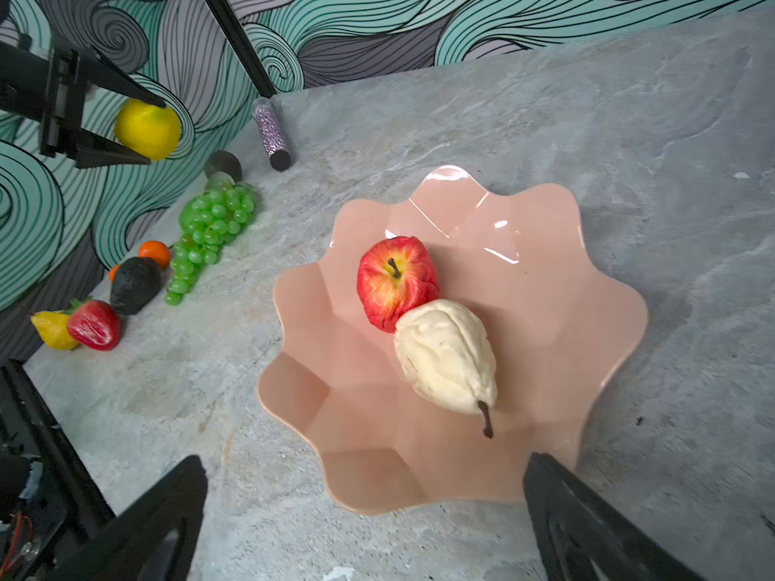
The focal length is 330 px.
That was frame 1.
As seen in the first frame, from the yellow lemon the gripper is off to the right.
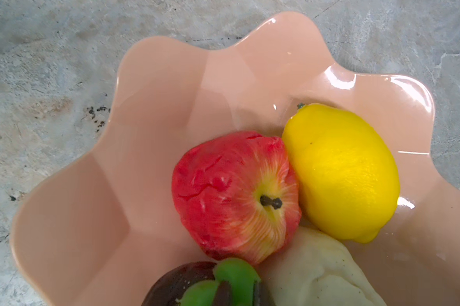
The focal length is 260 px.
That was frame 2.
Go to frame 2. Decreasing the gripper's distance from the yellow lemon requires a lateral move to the right.
